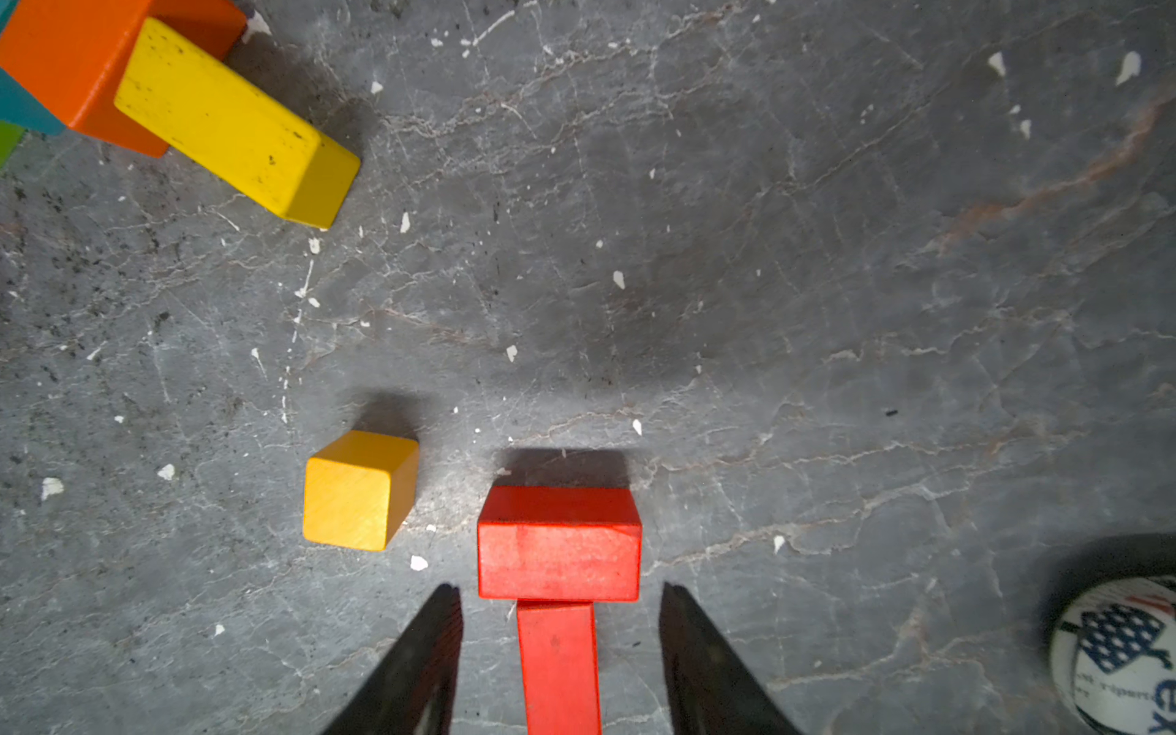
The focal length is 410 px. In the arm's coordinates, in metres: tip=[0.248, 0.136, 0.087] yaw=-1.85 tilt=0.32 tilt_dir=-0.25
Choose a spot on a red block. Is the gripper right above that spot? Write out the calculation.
Red block: pixel (557, 537)
Where the gripper would land: (575, 467)
Gap right in the image ~ -0.007 m
Gap up in the image ~ -0.013 m
Image right, in the arm's axes = (cos(yaw), sin(yaw)) = (cos(-1.85), sin(-1.85)) = (-0.276, -0.961)
Image up, in the arm's axes = (-sin(yaw), cos(yaw)) = (0.961, -0.276)
Move = gap right * image right + gap up * image up = -0.007 * (-0.276, -0.961) + (-0.013) * (0.961, -0.276) = (-0.011, 0.010) m
Target = tip + move = (0.248, 0.136) + (-0.011, 0.010) = (0.237, 0.146) m
Length of the move = sqrt((-0.011)**2 + 0.010**2) = 0.015 m
Lined up (within 0.02 m)? 0.015 < 0.02, so yes
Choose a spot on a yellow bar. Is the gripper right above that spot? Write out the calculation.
Yellow bar: pixel (181, 93)
Where the gripper would land: (575, 467)
Gap right in the image ~ -0.120 m
Gap up in the image ~ 0.123 m
Image right, in the arm's axes = (cos(yaw), sin(yaw)) = (cos(-1.85), sin(-1.85)) = (-0.276, -0.961)
Image up, in the arm's axes = (-sin(yaw), cos(yaw)) = (0.961, -0.276)
Move = gap right * image right + gap up * image up = -0.120 * (-0.276, -0.961) + 0.123 * (0.961, -0.276) = (0.151, 0.081) m
Target = tip + move = (0.248, 0.136) + (0.151, 0.081) = (0.399, 0.217) m
Length of the move = sqrt(0.151**2 + 0.081**2) = 0.171 m
Lined up (within 0.02 m)? 0.171 >= 0.02, so no
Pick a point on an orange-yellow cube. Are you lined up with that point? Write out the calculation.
Orange-yellow cube: pixel (361, 476)
Where the gripper would land: (575, 467)
Gap right in the image ~ -0.074 m
Gap up in the image ~ 0.009 m, after correcting for the viewing angle (in raw pixels, the point is below the landing spot)
Image right, in the arm's axes = (cos(yaw), sin(yaw)) = (cos(-1.85), sin(-1.85)) = (-0.276, -0.961)
Image up, in the arm's axes = (-sin(yaw), cos(yaw)) = (0.961, -0.276)
Move = gap right * image right + gap up * image up = -0.074 * (-0.276, -0.961) + 0.009 * (0.961, -0.276) = (0.029, 0.069) m
Target = tip + move = (0.248, 0.136) + (0.029, 0.069) = (0.277, 0.205) m
Length of the move = sqrt(0.029**2 + 0.069**2) = 0.075 m
Lined up (within 0.02 m)? 0.075 >= 0.02, so no
